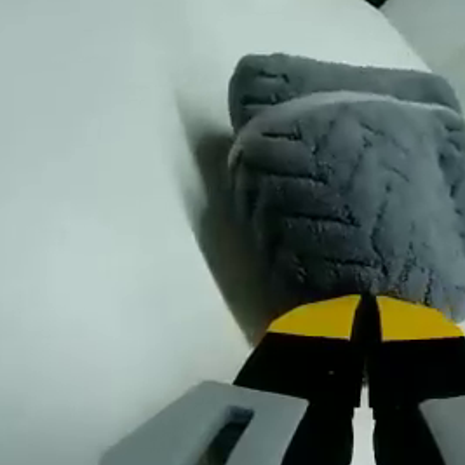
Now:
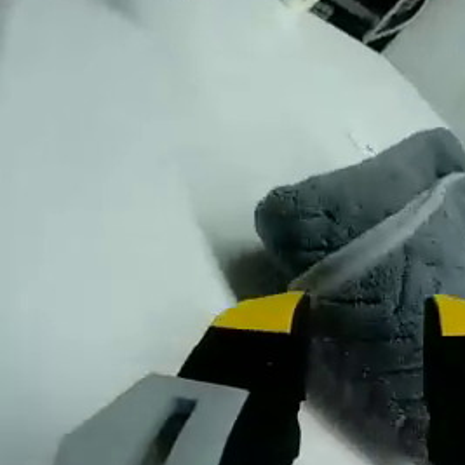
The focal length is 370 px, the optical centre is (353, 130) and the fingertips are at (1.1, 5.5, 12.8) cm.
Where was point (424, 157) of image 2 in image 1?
[408, 87]
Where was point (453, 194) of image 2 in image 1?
[430, 117]
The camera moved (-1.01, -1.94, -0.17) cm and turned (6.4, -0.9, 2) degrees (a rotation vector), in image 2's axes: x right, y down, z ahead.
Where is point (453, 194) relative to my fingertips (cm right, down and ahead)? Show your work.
In image 1: (430, 117)
Lens distortion: small
Corrected for the turn = (430, 117) rotated by (-6.4, 0.9, -2) degrees = (436, 156)
Shift in y = 156 − 194 = -38 px
Pixels from centre = 156 − 130 = 26 px
Depth = (focal length × move down − pixels from centre × move ahead) / shift = (370 × (-1.94) − 26 × (-0.17)) / (-38) = (-717.8 − (-4.42)) / (-38) = -713.38 / (-38) = 18.8 cm
Right of the camera ≈ 5.3 cm
Down from the camera ≈ 3.4 cm
Offset = (right, down, depth) − fingertips = (5.3, 3.4, 18.8) − (1.1, 5.5, 12.8) = (4.2, -2.1, 6.0) cm
Between the fingers? no
